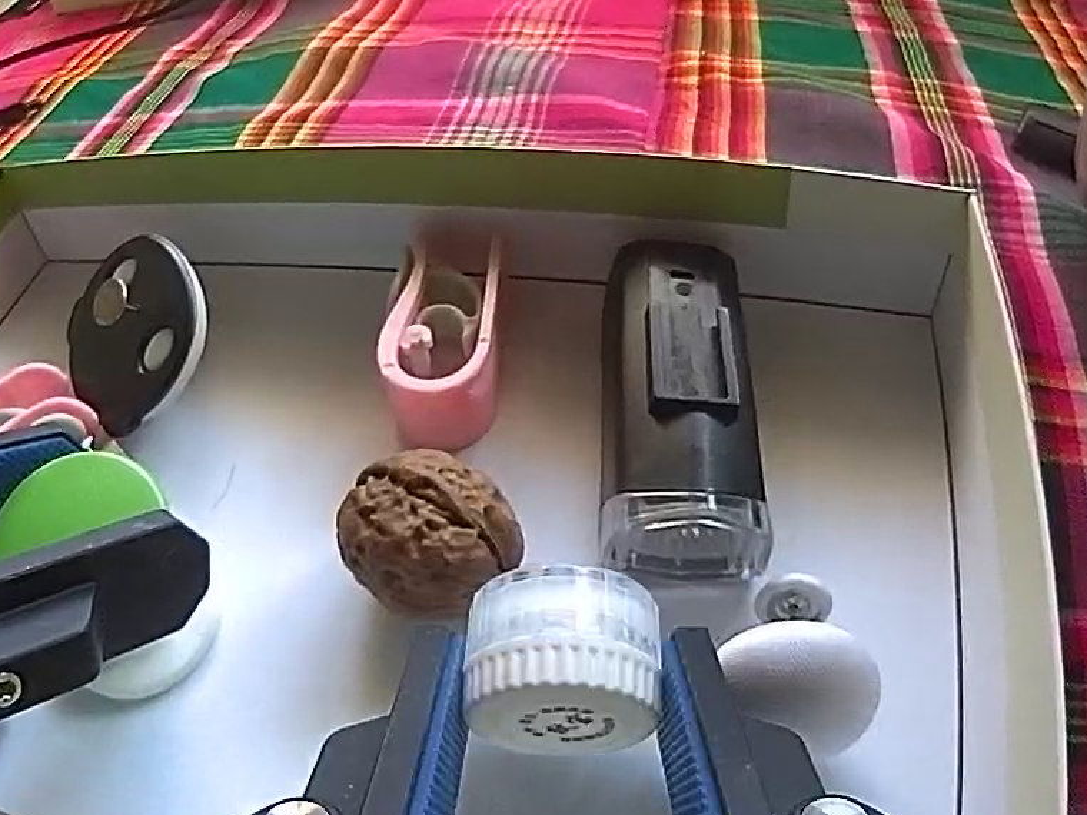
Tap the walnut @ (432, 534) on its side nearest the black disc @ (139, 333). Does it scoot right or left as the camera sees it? right
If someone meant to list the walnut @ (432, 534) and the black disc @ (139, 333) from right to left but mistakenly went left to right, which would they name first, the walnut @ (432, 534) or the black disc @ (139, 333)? the black disc
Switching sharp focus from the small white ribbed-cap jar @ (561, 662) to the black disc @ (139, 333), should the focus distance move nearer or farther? farther
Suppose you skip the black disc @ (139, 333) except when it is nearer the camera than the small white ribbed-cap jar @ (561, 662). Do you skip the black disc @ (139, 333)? yes
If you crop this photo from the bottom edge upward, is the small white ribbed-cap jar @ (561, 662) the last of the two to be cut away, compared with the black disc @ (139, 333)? no
